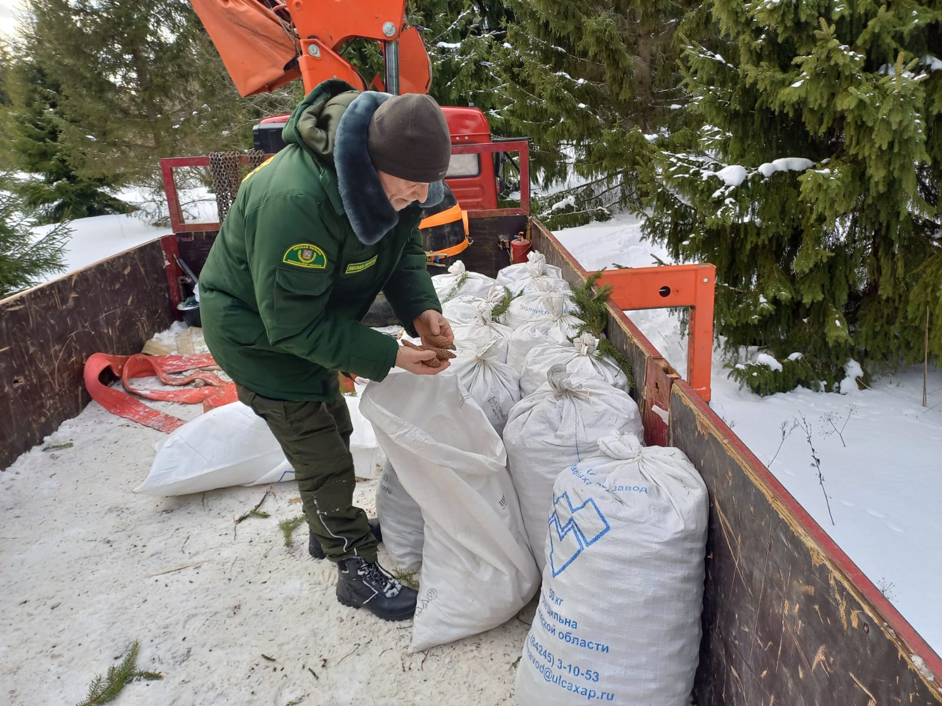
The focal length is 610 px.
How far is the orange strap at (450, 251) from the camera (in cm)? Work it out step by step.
Endpoints: (426, 260), (470, 243)
Real span ≈ 32.0 cm
Span in pixels = √((470 − 426)² + (260 − 243)²) = 47 px
Distance from the camera = focal length × real span ÷ span in pixels = 610 × 32.0 ÷ 47 = 415.3 cm
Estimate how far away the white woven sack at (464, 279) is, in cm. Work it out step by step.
Endpoints: (434, 286), (495, 280)
Real span ≈ 35.6 cm
Span in pixels = √((495 − 434)² + (286 − 280)²) = 61 px
Distance from the camera = focal length × real span ÷ span in pixels = 610 × 35.6 ÷ 61 = 356.0 cm
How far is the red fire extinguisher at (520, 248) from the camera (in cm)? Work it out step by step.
Endpoints: (520, 231), (520, 263)
Real span ≈ 22.2 cm
Span in pixels = 263 − 231 = 32 px
Distance from the camera = focal length × real span ÷ span in pixels = 610 × 22.2 ÷ 32 = 423.2 cm
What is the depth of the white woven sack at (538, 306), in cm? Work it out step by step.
Endpoints: (502, 321), (571, 301)
Real span ≈ 33.1 cm
Span in pixels = √((571 − 502)² + (321 − 301)²) = 72 px
Distance from the camera = focal length × real span ÷ span in pixels = 610 × 33.1 ÷ 72 = 280.4 cm
